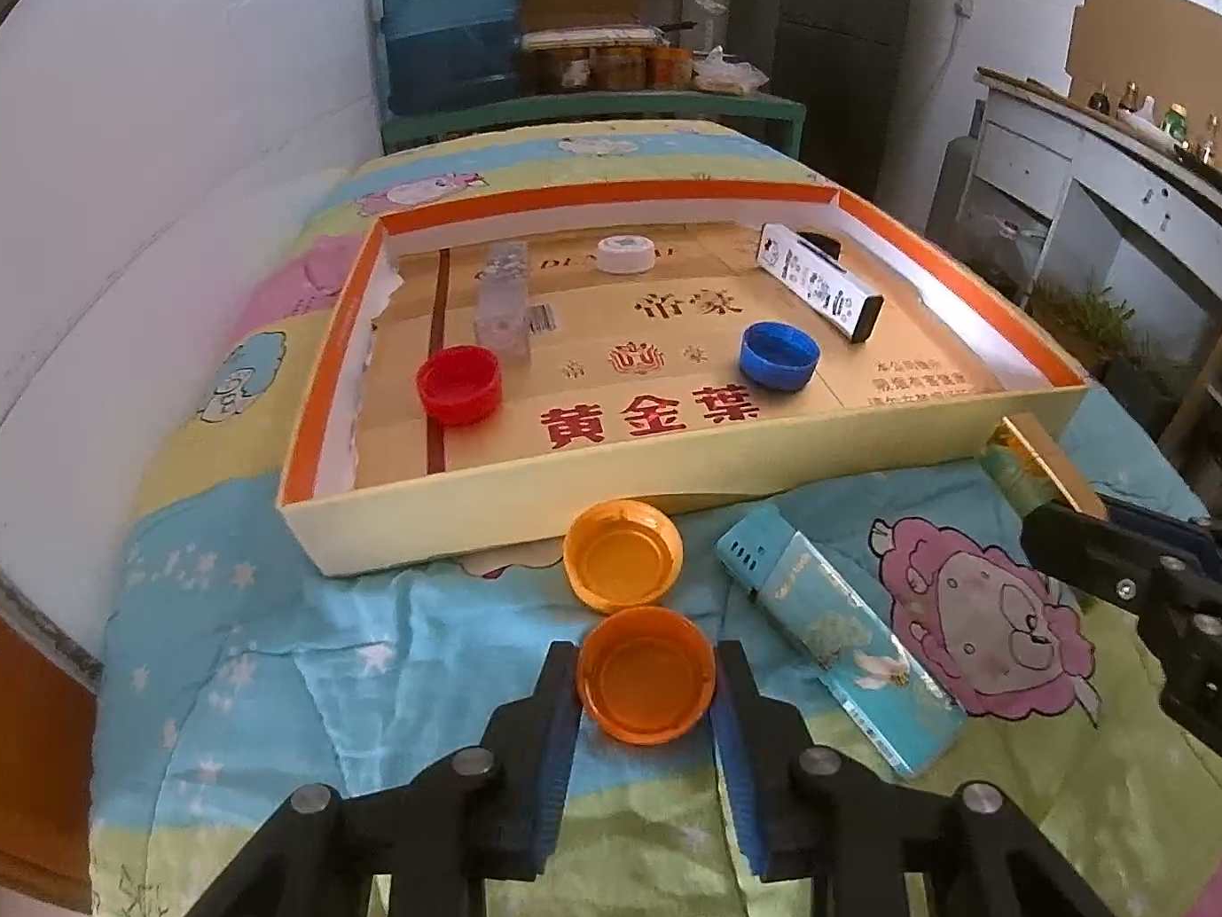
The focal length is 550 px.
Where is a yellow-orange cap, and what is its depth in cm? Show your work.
Pixel: (625, 553)
Endpoints: (563, 566), (681, 542)
Apparent size = √((681 - 563)² + (566 - 542)²) = 120 px
Actual size ≈ 3.1 cm
Depth = focal length · actual size / apparent size = 550 · 3.1 / 120 = 14.2 cm
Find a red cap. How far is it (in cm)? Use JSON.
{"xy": [459, 384], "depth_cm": 18.5}
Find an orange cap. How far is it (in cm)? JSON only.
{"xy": [646, 672], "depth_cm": 11.6}
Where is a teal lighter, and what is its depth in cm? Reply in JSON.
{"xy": [831, 633], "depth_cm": 12.7}
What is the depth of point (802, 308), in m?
0.24
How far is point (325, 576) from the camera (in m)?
0.14
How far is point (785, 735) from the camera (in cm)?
8.2
